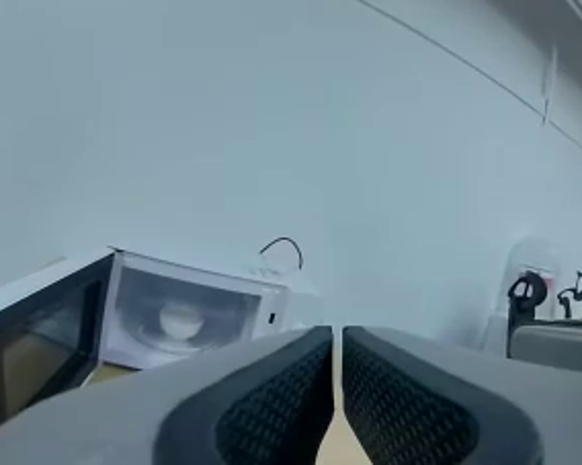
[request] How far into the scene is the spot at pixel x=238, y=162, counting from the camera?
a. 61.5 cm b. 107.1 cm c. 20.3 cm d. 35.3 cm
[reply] b
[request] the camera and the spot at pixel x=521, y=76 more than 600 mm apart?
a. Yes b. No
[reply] a
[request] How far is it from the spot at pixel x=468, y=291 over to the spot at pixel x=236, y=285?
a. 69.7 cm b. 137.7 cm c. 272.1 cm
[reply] b
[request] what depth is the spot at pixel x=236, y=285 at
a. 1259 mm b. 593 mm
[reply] b
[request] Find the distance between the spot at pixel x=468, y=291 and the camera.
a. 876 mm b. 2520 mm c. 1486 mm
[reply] c
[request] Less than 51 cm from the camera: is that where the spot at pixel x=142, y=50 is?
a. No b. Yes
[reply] a
